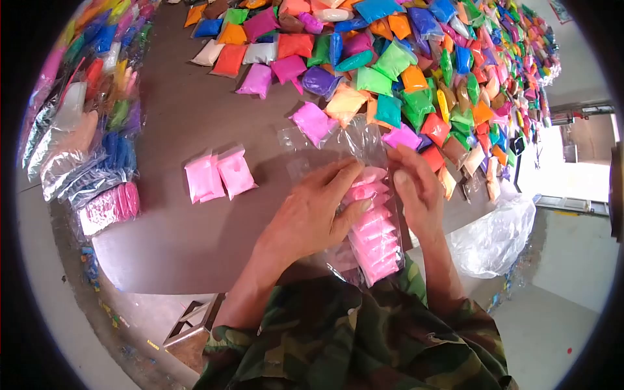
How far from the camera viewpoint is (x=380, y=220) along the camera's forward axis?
0.302 meters

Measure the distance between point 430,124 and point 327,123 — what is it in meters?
0.191

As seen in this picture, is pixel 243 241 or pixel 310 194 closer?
pixel 310 194

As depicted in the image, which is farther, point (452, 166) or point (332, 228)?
point (452, 166)

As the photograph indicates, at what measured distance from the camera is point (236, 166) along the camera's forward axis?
0.917ft

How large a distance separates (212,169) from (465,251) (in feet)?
2.155

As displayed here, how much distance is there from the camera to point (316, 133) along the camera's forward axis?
0.990ft

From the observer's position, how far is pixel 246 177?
11.22 inches

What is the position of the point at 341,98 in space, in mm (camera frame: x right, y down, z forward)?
(31, -150, 296)

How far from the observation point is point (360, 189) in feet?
0.956

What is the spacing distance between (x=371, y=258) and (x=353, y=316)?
0.328 ft

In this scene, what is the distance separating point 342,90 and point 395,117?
9.6cm

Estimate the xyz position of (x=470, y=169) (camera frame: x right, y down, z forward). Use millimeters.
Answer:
(332, -50, 352)

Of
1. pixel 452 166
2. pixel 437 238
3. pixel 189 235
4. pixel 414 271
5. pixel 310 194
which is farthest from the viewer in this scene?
pixel 414 271

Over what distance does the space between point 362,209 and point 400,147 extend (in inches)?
4.44

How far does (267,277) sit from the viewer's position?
0.237 meters

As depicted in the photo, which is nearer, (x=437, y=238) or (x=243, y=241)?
(x=437, y=238)

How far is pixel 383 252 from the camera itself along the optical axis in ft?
1.014

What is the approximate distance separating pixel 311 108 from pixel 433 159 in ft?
0.802

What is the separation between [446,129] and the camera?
0.308m

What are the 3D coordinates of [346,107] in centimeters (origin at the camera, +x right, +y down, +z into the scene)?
(4.0, -13.7, 30.0)

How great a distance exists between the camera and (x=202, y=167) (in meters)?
0.257

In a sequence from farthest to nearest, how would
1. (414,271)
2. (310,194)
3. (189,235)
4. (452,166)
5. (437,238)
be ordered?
(414,271)
(452,166)
(189,235)
(437,238)
(310,194)
